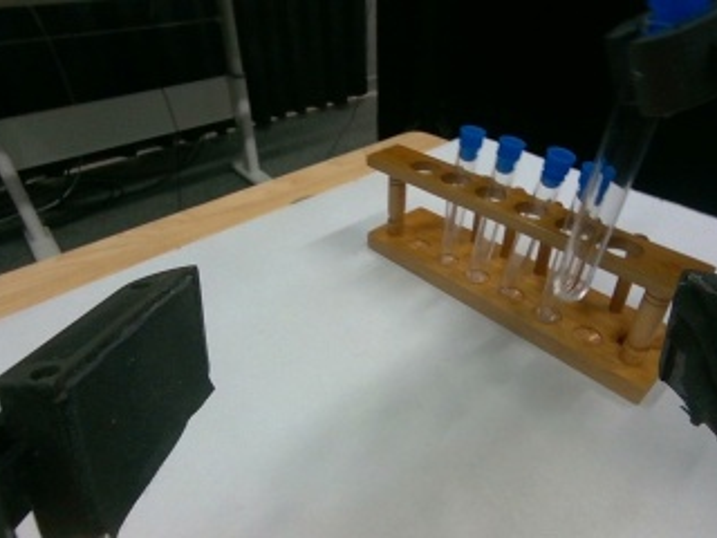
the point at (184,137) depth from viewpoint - 221.6 centimeters
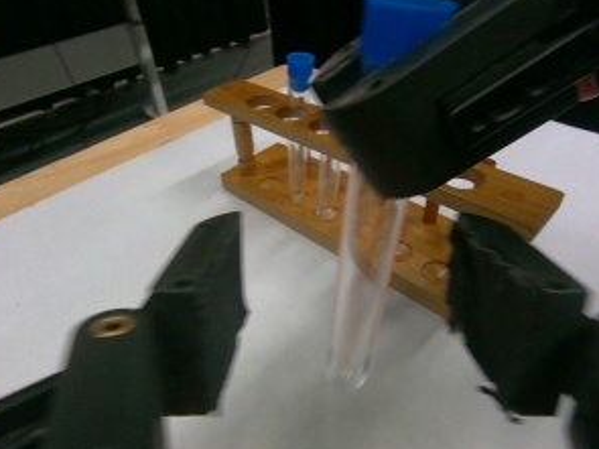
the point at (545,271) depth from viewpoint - 7.5 centimeters
